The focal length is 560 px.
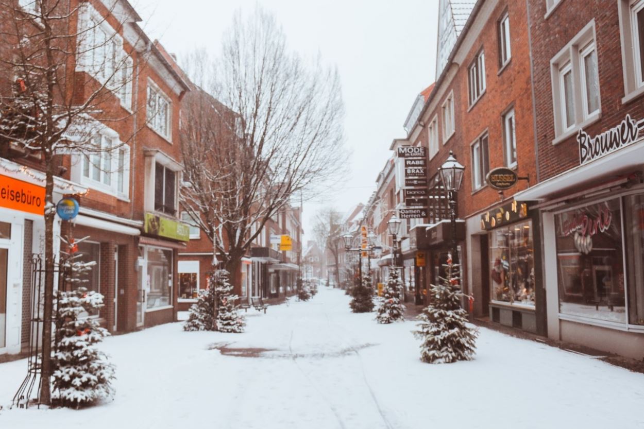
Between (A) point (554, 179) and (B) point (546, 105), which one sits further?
(B) point (546, 105)

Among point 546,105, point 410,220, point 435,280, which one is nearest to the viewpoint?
point 546,105

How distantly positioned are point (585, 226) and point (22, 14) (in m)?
9.76

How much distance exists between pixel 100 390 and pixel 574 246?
9088 millimetres

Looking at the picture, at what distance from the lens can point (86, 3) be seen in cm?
866

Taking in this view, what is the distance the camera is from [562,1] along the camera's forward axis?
1129cm

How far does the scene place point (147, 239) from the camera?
59.1ft

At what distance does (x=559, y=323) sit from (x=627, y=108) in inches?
193

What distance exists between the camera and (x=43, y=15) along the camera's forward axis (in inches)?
253

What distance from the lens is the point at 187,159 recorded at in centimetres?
2036

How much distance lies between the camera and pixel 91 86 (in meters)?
12.4

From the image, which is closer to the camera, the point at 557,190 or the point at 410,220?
the point at 557,190

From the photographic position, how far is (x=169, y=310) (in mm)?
20875

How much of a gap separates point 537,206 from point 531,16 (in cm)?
450

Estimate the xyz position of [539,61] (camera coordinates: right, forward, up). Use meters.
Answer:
(4.88, 12.69, 3.45)

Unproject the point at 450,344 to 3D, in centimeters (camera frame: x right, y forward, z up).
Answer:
(218, 961, -222)

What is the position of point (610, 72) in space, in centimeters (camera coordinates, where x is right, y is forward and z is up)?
(481, 943, 237)

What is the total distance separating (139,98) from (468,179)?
36.1ft

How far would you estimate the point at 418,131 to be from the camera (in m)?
32.0

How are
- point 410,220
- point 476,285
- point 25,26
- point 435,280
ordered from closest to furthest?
point 25,26
point 476,285
point 435,280
point 410,220

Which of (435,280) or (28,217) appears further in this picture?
(435,280)

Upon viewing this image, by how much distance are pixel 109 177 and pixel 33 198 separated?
4603 millimetres

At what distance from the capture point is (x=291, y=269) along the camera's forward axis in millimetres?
54250
